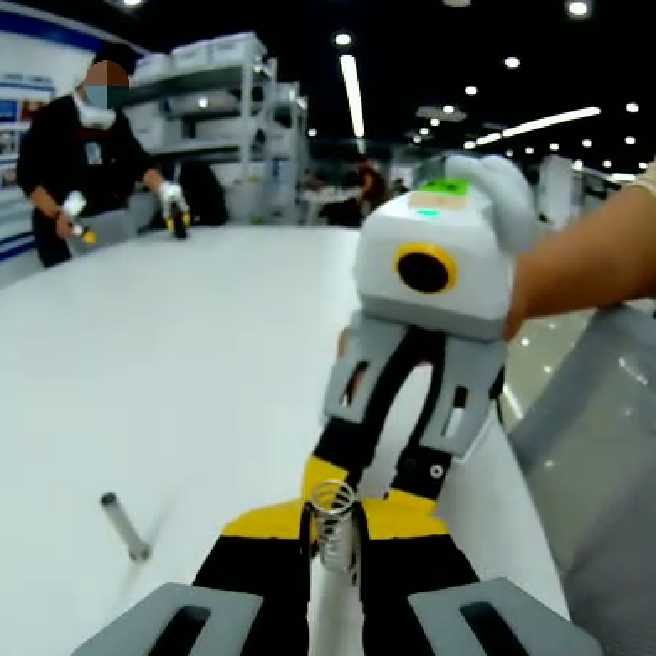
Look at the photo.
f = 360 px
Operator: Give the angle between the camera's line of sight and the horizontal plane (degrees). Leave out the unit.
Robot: 23
